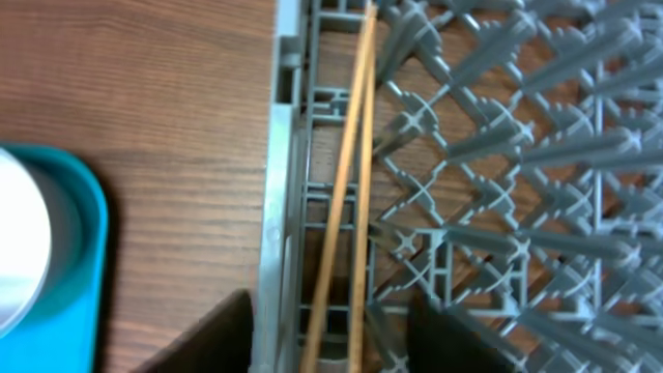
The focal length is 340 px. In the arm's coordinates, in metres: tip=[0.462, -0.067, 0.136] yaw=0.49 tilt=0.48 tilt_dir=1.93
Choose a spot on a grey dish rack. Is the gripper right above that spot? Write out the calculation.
Grey dish rack: pixel (497, 135)
Where the gripper would land: (316, 246)
Offset right in the picture ≈ 0.089 m
Offset up in the picture ≈ 0.063 m
Picture right, in the arm's axes = (cos(yaw), sin(yaw)) = (cos(0.49), sin(0.49)) = (0.882, 0.471)
Picture up, in the arm's axes = (-sin(yaw), cos(yaw)) = (-0.471, 0.882)
Move = offset right × picture right + offset up × picture up = 0.089 × (0.882, 0.471) + 0.063 × (-0.471, 0.882) = (0.049, 0.097) m
New position = tip + move = (0.462, -0.067) + (0.049, 0.097) = (0.511, 0.030) m
Distance to move = √(0.049² + 0.097²) = 0.109 m
Lined up (within 0.02 m)? 0.109 ≥ 0.02, so no
